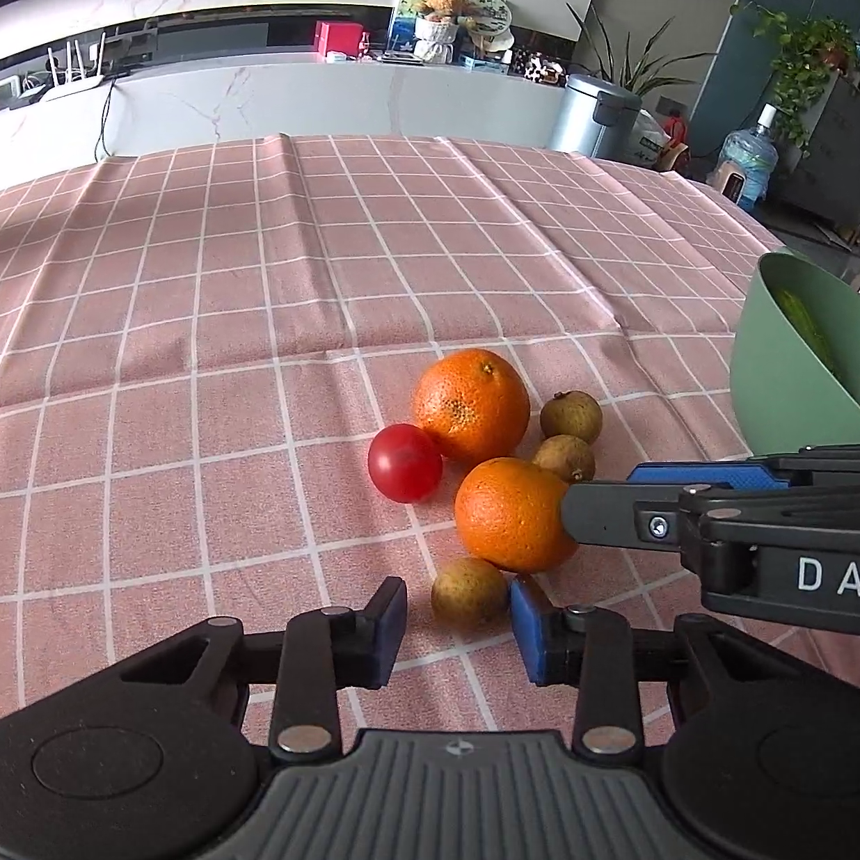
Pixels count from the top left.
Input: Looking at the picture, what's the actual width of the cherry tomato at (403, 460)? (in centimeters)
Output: 2.8
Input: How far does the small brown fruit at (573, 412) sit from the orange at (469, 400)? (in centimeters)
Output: 4.9
